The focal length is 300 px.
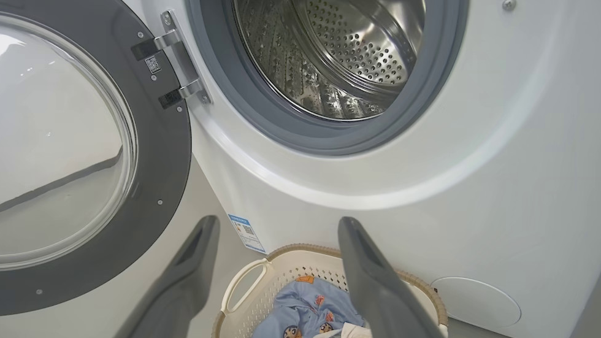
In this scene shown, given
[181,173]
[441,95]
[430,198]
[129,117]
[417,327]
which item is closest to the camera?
[417,327]

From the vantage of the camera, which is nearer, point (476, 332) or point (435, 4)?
point (435, 4)

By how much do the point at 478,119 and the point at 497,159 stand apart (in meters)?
0.041

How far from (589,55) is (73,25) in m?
0.507

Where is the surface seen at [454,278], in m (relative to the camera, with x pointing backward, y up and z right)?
(-0.417, -0.150, 0.208)

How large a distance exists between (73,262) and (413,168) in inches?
19.36

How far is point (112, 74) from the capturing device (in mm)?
396

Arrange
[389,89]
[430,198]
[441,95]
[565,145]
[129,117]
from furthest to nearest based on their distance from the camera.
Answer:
[389,89], [129,117], [430,198], [441,95], [565,145]

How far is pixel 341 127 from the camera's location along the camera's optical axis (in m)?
0.432

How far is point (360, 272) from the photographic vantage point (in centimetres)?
8.3

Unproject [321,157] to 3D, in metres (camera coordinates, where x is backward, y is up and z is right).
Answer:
(-0.447, 0.016, 0.029)

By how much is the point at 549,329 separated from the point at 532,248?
0.484ft

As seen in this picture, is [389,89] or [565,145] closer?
[565,145]

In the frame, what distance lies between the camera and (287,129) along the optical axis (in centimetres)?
45.9

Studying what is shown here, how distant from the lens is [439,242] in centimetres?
39.4

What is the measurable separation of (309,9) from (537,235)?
62.2 centimetres

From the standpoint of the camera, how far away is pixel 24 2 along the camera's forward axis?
1.073 ft

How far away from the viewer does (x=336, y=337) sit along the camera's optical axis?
1.357 ft

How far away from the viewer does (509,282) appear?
371 mm

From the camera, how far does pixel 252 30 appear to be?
1.886ft

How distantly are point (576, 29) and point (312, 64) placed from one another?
560 mm

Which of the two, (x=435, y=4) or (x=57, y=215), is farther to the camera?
(x=57, y=215)

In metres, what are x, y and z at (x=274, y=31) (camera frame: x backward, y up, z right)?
(-0.682, 0.295, -0.059)
